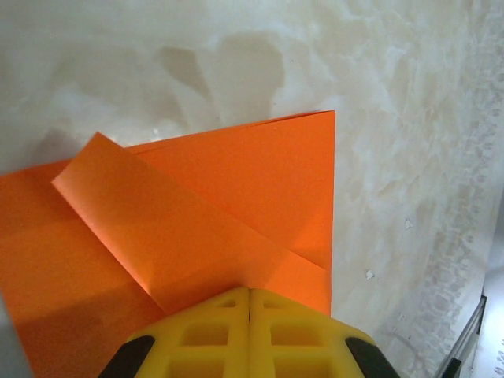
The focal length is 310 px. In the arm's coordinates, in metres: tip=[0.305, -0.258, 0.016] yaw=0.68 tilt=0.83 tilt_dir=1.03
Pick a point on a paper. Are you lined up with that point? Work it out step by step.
Paper: at (239, 196)
Spot straight below the gripper: (242, 301)
Offset right in the image: about -0.005 m
Offset up in the image: about 0.035 m
Image right, in the arm's axes = (cos(yaw), sin(yaw)) = (cos(0.68), sin(0.68)) = (0.778, 0.629)
Image up, in the arm's axes = (-sin(yaw), cos(yaw)) = (-0.629, 0.778)
Move = offset right * image right + offset up * image up = -0.005 * (0.778, 0.629) + 0.035 * (-0.629, 0.778) = (-0.026, 0.024) m
Goal = tip + move = (0.305, -0.258) + (-0.026, 0.024) = (0.279, -0.234) m
Distance to move = sqrt((-0.026)^2 + 0.024^2) = 0.035 m
Lined up (within 0.02 m)? 0.035 >= 0.02, so no
